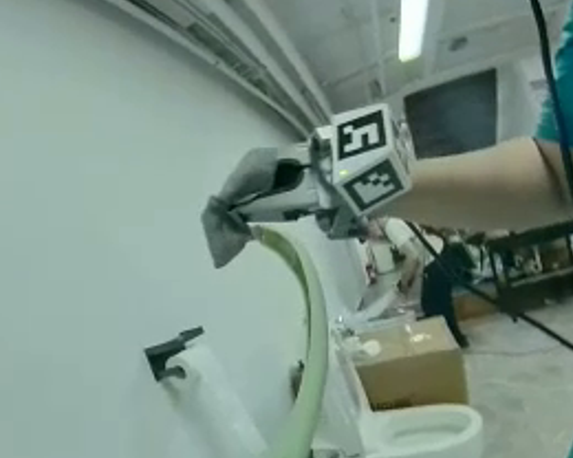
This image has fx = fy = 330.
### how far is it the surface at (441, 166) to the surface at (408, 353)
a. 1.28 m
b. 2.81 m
a

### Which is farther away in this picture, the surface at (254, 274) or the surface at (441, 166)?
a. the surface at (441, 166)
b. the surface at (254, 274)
b

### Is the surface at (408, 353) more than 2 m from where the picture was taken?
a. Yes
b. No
b

